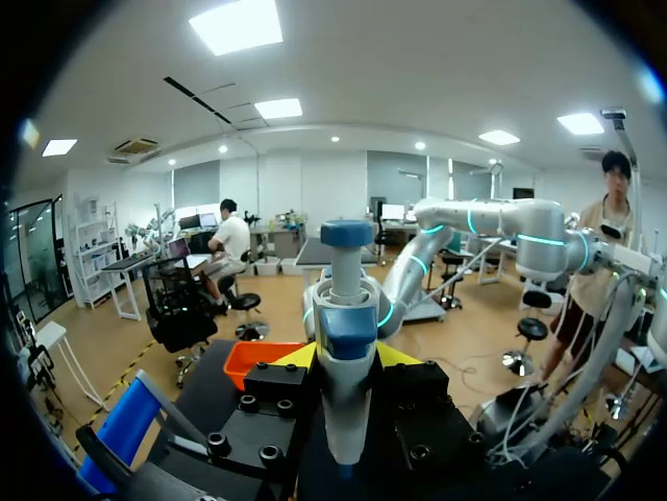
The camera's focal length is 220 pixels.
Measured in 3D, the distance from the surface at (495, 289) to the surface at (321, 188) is 13.7 ft.
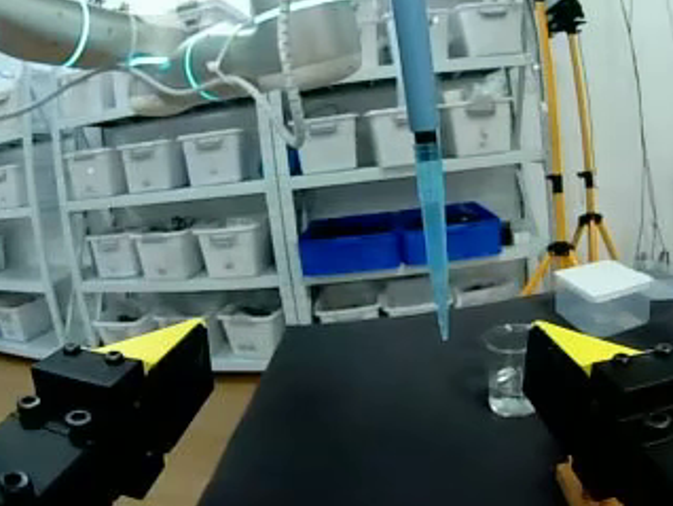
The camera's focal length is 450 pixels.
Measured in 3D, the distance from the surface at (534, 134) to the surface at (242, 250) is 5.0 ft.
